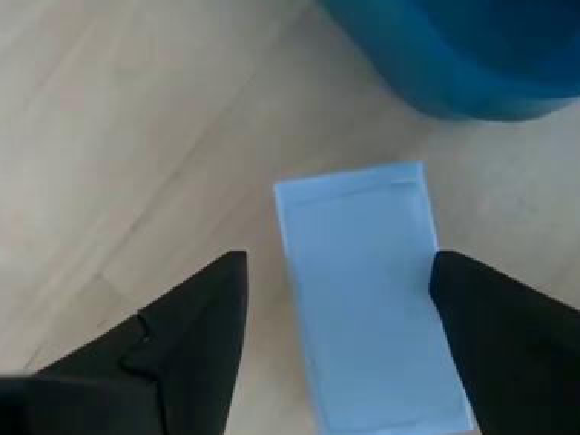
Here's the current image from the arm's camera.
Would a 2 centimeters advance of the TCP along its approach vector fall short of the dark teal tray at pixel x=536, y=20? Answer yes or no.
Yes
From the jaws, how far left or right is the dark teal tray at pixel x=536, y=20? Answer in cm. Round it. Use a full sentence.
The side-to-side move that centers the gripper on the dark teal tray at pixel x=536, y=20 is 5 centimeters to the right.
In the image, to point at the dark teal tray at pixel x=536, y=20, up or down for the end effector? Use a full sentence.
In the wrist camera frame, the gripper points at the dark teal tray at pixel x=536, y=20 by going up.
